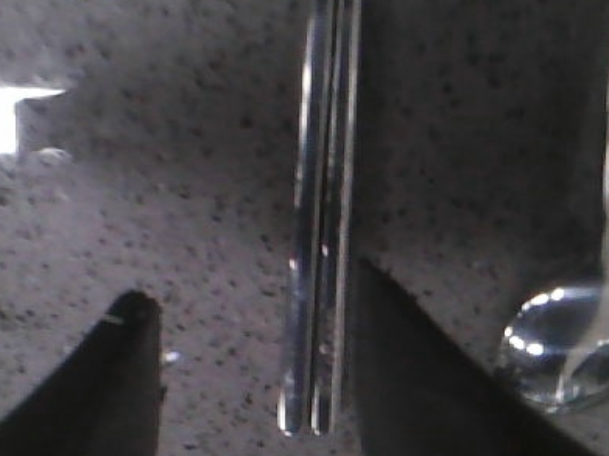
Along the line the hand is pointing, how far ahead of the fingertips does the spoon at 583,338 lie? 2.2 in
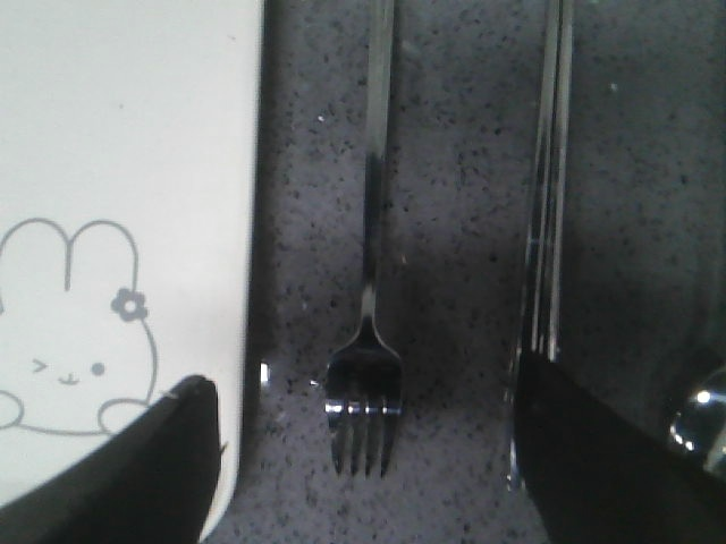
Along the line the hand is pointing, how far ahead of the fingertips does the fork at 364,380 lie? 2.4 in
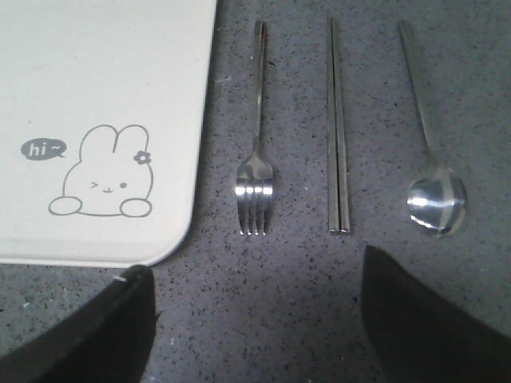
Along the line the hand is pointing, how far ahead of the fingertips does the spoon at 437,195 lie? 5.7 in
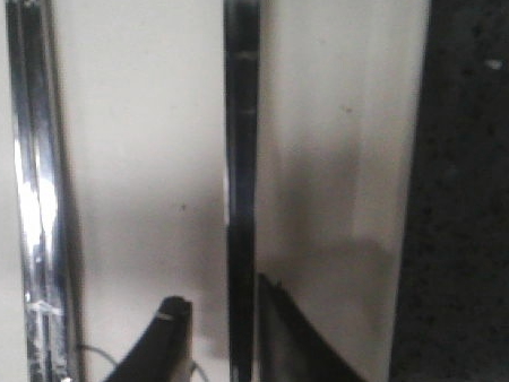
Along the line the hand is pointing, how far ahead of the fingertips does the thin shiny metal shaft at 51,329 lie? 0.9 in
